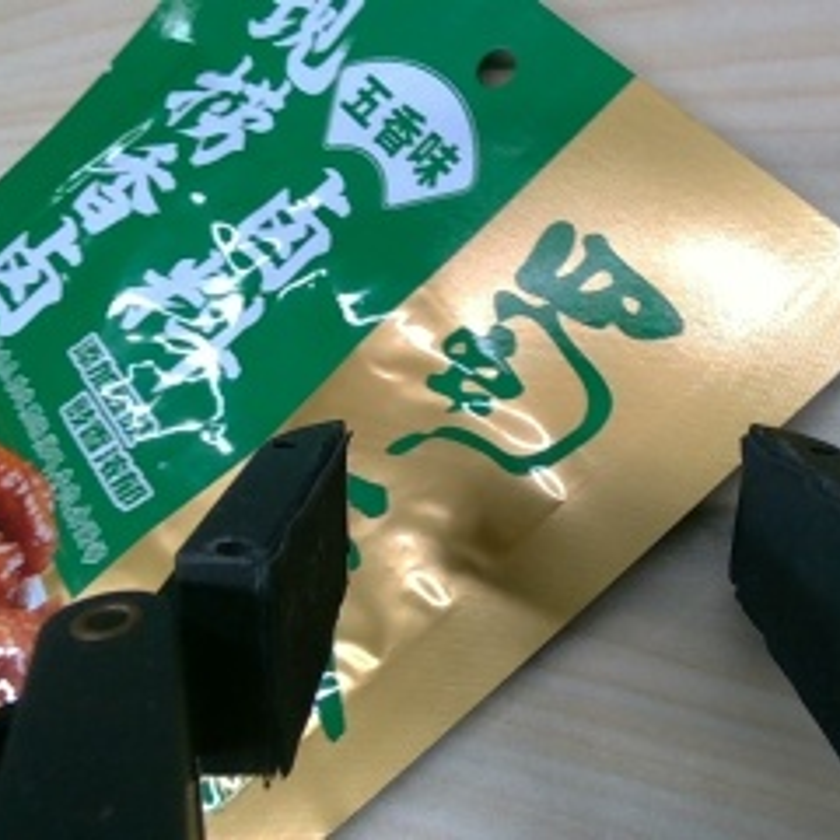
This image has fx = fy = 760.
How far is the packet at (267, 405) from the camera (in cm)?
13.4
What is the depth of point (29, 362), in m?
0.151
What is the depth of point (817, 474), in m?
0.078
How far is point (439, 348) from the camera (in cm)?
13.0
